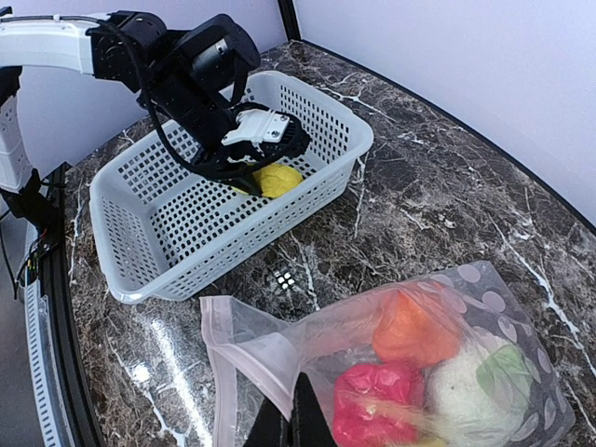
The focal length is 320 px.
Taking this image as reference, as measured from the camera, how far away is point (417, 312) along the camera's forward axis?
0.797 feet

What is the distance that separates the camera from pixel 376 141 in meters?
0.48

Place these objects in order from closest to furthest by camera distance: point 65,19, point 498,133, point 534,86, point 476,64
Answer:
point 65,19
point 534,86
point 476,64
point 498,133

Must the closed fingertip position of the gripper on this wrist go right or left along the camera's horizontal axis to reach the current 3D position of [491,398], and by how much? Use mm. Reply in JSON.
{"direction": "right", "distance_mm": 160}

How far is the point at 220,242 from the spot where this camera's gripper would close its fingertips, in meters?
0.22

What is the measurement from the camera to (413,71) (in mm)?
533

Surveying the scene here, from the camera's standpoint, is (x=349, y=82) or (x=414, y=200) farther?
(x=349, y=82)

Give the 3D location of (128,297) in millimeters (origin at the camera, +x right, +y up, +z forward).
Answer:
(-163, -74, 289)

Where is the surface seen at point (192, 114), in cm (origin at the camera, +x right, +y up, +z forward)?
(-10.7, 12.1, 32.8)

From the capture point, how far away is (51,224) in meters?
0.54

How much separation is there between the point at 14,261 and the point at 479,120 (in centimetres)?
97.5

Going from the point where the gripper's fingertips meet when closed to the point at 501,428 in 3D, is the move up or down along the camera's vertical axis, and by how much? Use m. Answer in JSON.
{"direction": "down", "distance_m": 0.115}

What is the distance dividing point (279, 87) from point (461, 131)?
0.31 metres

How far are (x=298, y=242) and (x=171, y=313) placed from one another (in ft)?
0.63

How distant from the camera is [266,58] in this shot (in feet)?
2.41

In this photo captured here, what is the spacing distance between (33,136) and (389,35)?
850 millimetres

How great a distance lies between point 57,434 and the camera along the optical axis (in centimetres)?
30.3

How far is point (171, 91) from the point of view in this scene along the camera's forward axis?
0.30m

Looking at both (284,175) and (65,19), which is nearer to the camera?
(65,19)

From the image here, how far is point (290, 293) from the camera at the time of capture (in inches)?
14.66

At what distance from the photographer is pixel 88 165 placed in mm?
651

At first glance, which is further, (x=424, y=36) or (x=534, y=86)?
(x=424, y=36)

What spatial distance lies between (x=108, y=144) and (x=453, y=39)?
0.76m

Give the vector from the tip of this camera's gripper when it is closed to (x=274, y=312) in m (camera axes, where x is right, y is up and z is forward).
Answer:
(-0.018, -0.051, 0.270)

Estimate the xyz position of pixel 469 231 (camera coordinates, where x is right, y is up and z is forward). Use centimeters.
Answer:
(23.0, -0.9, 36.3)

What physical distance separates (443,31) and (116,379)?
70.6cm

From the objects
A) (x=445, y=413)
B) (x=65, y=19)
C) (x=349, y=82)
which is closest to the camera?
(x=445, y=413)
